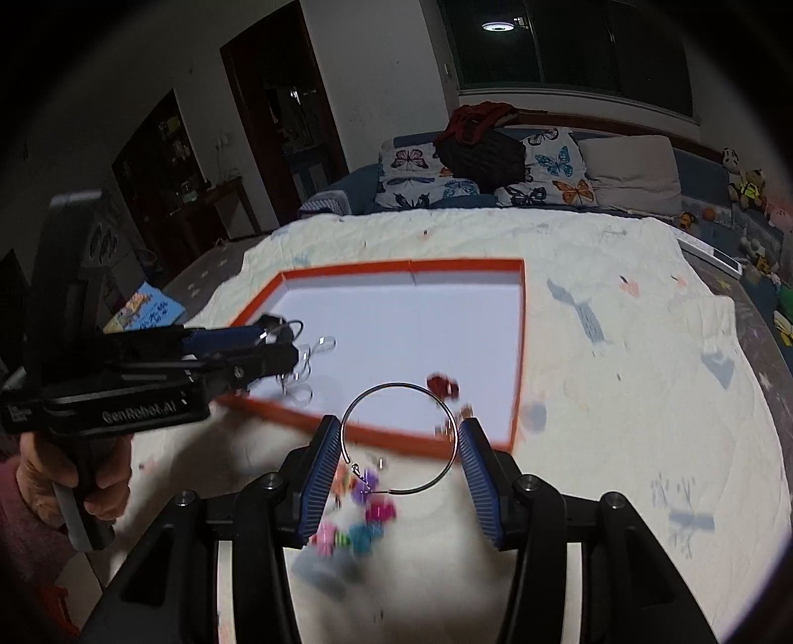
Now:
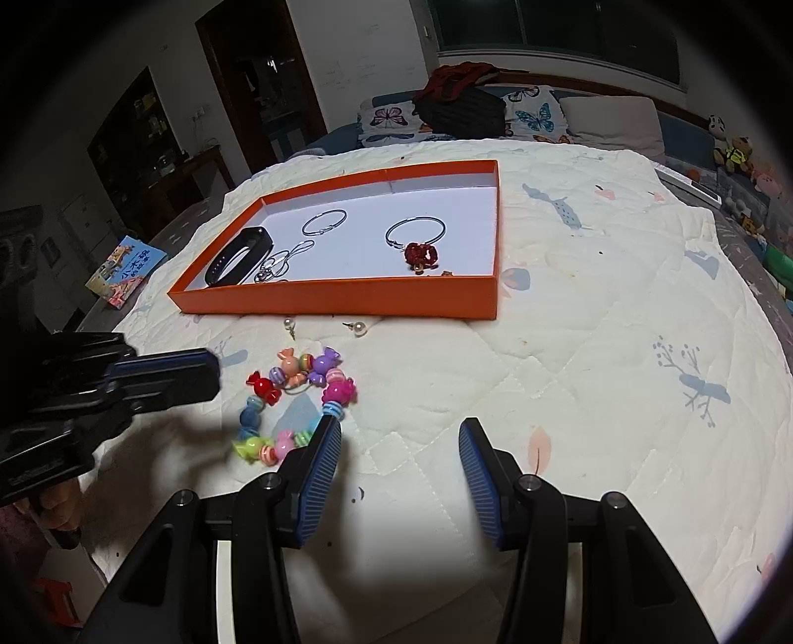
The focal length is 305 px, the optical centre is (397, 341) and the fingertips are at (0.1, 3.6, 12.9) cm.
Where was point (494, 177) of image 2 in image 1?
[519, 277]
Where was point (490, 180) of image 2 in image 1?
[516, 280]
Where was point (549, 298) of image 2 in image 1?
[562, 440]
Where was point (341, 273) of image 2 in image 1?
[364, 386]
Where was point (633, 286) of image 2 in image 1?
[645, 416]
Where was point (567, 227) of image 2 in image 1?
[589, 342]
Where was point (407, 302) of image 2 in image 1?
[427, 449]
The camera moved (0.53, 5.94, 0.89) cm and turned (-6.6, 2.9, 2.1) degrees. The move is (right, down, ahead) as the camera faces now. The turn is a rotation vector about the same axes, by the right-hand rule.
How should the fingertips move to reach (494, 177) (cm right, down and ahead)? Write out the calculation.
Same point in image 1: (519, 277)
Lens distortion: too large to triangulate
Depth by eye ≈ 24.0 cm
Right of the camera ≈ 8.9 cm
Down from the camera ≈ -15.1 cm
Offset = (right, down, depth) − fingertips = (8.9, -15.1, 24.0) − (0.1, 3.6, 12.9) = (8.8, -18.7, 11.1) cm
Would the fingertips close on that exact spot? no
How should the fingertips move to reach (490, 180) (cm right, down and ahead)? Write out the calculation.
Same point in image 1: (516, 280)
Lens distortion: too large to triangulate
Depth by eye ≈ 24.4 cm
Right of the camera ≈ 8.7 cm
Down from the camera ≈ -14.9 cm
Offset = (right, down, depth) − fingertips = (8.7, -14.9, 24.4) − (0.1, 3.6, 12.9) = (8.6, -18.5, 11.5) cm
Would the fingertips close on that exact spot? no
